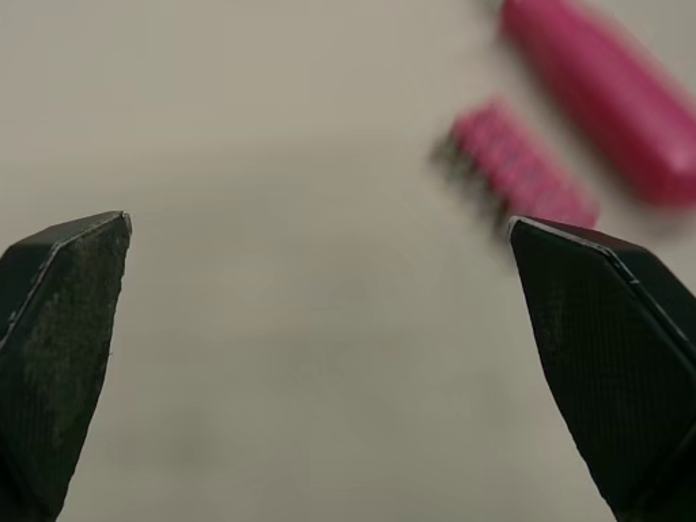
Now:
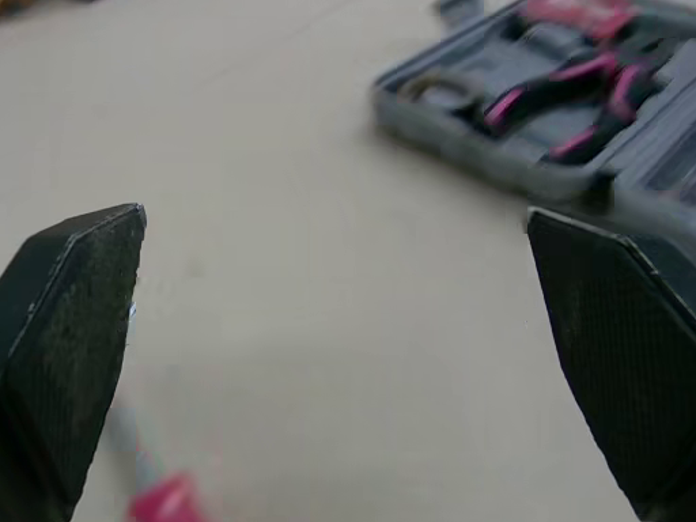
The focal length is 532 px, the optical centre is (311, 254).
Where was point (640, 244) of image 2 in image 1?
on the gripper
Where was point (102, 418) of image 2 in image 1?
on the gripper
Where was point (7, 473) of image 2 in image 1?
on the gripper
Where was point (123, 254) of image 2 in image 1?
on the gripper
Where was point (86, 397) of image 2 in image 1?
on the gripper
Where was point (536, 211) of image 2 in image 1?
on the gripper
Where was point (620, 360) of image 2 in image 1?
on the gripper
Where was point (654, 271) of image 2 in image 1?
on the gripper
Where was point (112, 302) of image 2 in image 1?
on the gripper
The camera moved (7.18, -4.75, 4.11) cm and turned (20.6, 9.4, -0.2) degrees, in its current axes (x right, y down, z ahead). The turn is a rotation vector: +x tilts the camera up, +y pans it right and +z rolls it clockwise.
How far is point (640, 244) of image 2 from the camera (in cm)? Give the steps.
Same point in image 1: it moves with the camera, so can't triangulate
Estimated depth ≈ 7.1 cm
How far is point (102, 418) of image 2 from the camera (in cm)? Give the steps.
Same point in image 1: it moves with the camera, so can't triangulate
Estimated depth ≈ 7.7 cm
